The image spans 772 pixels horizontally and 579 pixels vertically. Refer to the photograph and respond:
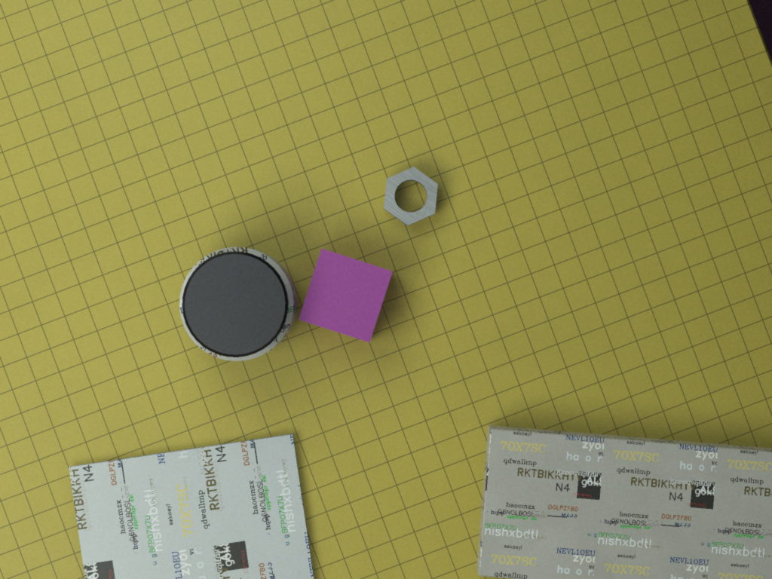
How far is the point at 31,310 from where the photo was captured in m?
2.026

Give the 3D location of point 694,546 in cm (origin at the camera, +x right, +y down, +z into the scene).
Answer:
(22.8, 19.0, 198.0)

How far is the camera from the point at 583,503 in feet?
6.495

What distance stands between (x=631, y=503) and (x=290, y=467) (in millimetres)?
257

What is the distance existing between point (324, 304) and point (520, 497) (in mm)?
204

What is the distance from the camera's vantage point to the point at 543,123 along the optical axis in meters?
2.026

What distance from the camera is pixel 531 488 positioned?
198.0cm

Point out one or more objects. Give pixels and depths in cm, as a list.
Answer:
- block [345, 295]: 197.1 cm
- nut [419, 179]: 200.5 cm

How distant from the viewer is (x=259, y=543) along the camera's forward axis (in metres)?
2.017

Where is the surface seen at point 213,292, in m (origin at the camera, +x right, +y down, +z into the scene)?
(-0.124, 0.002, 1.932)

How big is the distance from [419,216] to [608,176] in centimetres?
14.8

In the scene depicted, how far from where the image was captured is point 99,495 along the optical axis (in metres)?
2.017

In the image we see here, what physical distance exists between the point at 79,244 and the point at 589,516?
43.5 cm

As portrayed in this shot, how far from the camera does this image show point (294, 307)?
6.478ft

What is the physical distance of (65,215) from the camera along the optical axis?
2026 mm
